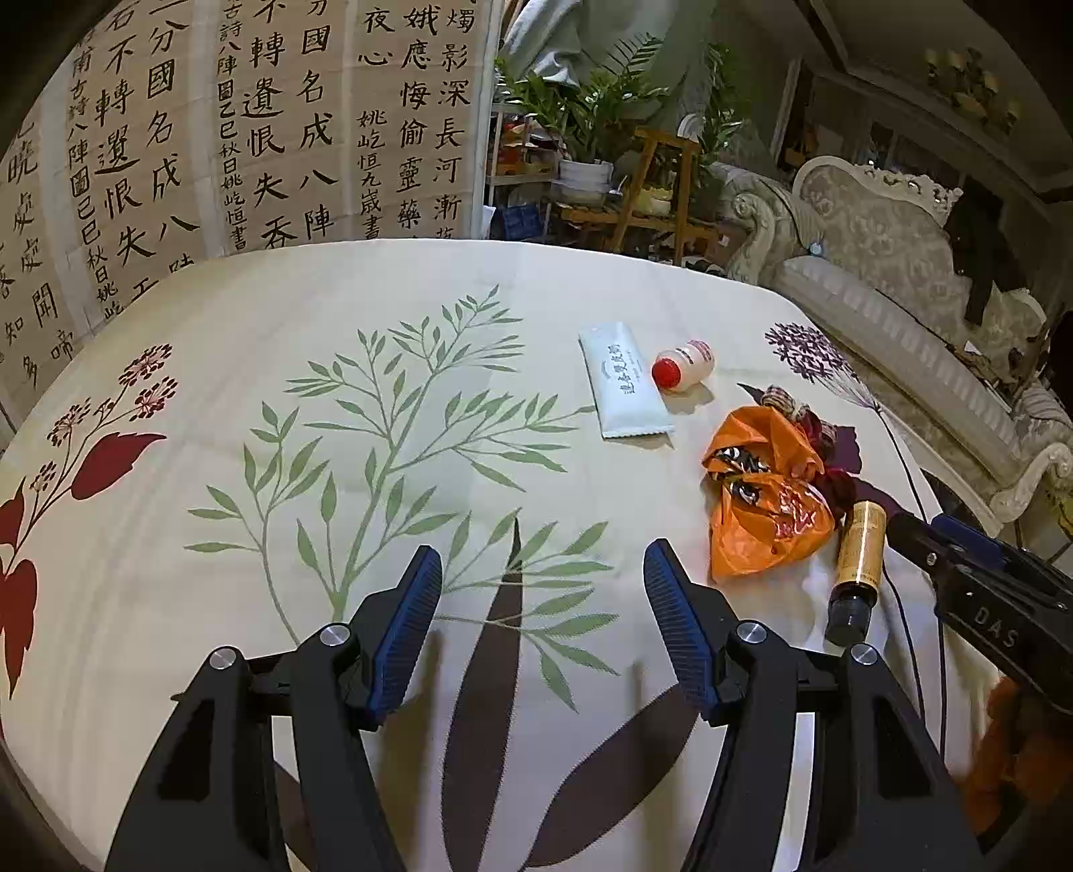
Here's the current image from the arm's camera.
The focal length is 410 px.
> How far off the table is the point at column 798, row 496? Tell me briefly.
Its height is 35 millimeters.
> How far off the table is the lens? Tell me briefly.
It's 136 millimeters up.
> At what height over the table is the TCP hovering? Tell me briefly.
The drop is 18 millimeters.
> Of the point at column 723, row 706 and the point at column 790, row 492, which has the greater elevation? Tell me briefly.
The point at column 723, row 706 is higher.
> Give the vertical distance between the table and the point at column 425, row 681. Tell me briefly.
Its height is 0 millimeters.
